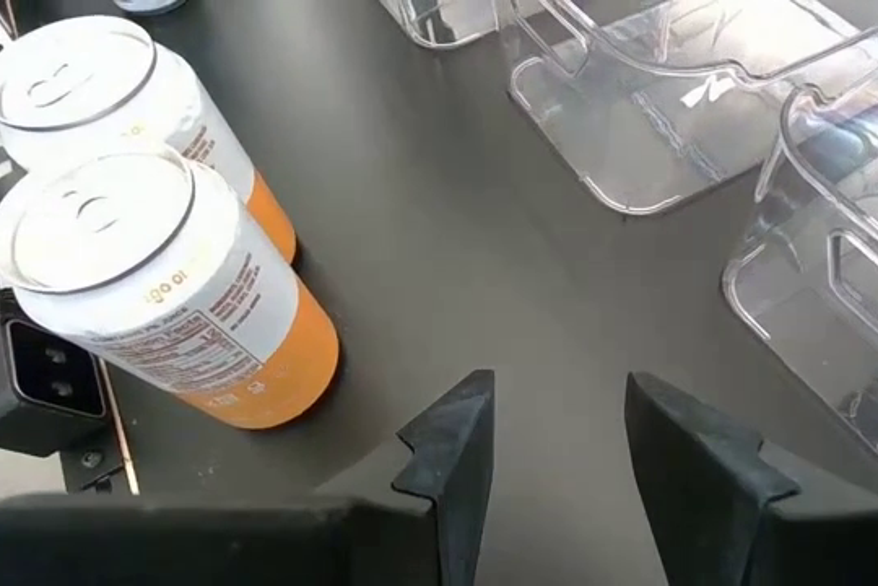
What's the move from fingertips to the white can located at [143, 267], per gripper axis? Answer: left: 11.2 centimetres, up: 1.2 centimetres and forward: 4.2 centimetres
